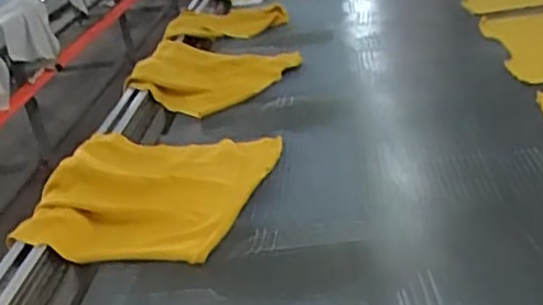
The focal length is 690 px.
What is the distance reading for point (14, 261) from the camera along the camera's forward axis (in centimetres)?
89.8

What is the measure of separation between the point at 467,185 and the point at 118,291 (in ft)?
1.702

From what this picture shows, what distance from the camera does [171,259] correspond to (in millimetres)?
882

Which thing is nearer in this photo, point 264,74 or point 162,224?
point 162,224

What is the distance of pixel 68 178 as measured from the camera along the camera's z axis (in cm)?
104.2

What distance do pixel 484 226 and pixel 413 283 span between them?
0.236 m

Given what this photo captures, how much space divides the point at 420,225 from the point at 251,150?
287 millimetres

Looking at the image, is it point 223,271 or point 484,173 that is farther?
point 484,173

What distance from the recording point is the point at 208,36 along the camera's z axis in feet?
5.952

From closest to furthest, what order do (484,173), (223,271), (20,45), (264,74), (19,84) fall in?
(223,271)
(484,173)
(264,74)
(20,45)
(19,84)

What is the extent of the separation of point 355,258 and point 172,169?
0.371 m

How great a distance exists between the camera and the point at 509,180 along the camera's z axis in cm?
97.4

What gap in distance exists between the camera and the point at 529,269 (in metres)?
0.951

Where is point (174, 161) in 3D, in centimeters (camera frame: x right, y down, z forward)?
(-15.7, 1.4, 111.5)

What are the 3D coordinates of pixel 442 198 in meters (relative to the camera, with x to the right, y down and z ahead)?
(0.242, 0.066, 0.968)

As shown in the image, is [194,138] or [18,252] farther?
[194,138]

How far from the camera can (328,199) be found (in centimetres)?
100.4

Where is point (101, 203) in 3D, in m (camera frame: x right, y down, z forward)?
(-0.244, 0.073, 0.992)

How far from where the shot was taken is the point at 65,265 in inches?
34.70

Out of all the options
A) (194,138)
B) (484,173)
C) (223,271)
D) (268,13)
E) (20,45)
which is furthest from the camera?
(20,45)

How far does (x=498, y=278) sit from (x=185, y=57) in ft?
3.020

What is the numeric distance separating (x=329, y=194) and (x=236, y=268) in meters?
0.235

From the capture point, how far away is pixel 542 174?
974 mm
